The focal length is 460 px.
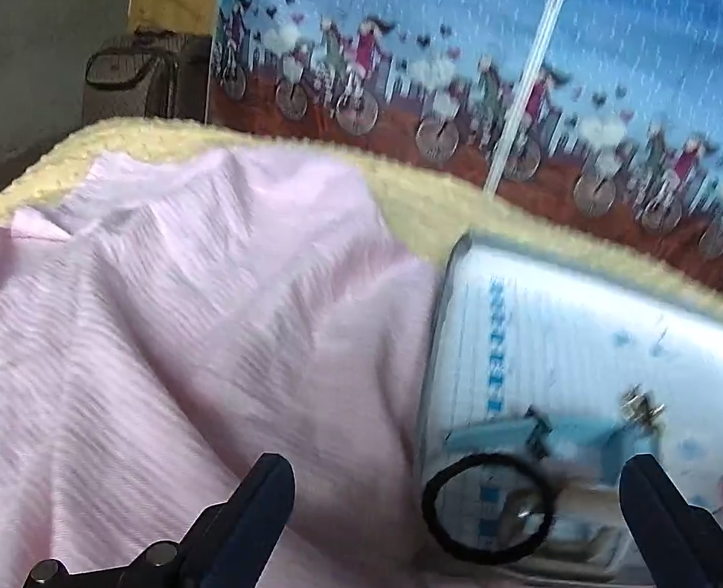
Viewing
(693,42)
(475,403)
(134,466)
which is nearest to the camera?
(134,466)

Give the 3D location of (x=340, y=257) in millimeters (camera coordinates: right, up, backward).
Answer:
(-13, 22, -277)

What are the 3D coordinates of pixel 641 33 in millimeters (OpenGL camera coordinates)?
(523, 547, -682)

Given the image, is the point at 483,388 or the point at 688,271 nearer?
the point at 483,388

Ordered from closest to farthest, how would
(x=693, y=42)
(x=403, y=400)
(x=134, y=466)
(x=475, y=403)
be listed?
(x=134, y=466)
(x=403, y=400)
(x=475, y=403)
(x=693, y=42)

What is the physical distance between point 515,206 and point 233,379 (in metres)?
0.903

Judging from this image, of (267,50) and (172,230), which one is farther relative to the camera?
(267,50)

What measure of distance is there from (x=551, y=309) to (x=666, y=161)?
0.739 metres

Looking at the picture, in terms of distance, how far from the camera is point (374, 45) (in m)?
0.876

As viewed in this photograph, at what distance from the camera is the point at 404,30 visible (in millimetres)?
841

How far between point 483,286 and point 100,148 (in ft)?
1.405

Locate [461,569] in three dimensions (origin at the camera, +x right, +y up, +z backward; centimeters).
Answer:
(3.9, -11.7, -16.7)

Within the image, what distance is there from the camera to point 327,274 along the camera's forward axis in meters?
0.270

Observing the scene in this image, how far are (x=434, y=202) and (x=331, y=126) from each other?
2.150 feet

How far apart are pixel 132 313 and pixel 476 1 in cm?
86.9

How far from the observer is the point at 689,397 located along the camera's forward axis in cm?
27.6

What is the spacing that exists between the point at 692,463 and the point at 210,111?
4.035 ft

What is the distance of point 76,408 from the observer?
6.39 inches

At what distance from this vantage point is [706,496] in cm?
20.9

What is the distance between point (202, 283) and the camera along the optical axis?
257 millimetres

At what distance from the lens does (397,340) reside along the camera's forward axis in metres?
0.261

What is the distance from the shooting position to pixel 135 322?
0.710 feet

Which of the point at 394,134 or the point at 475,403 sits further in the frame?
the point at 394,134
